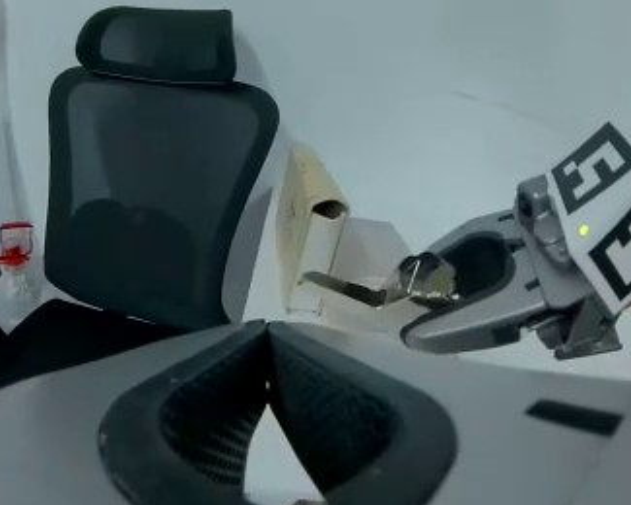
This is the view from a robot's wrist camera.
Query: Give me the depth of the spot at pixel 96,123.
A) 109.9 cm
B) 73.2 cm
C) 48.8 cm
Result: C
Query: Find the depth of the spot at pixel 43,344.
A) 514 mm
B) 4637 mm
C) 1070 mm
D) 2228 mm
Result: A
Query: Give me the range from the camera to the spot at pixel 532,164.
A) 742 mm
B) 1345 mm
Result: A
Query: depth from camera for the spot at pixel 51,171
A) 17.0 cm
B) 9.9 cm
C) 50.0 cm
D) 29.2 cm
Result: C
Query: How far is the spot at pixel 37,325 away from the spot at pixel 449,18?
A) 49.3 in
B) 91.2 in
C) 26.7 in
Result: A
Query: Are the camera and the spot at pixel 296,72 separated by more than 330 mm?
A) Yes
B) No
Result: A
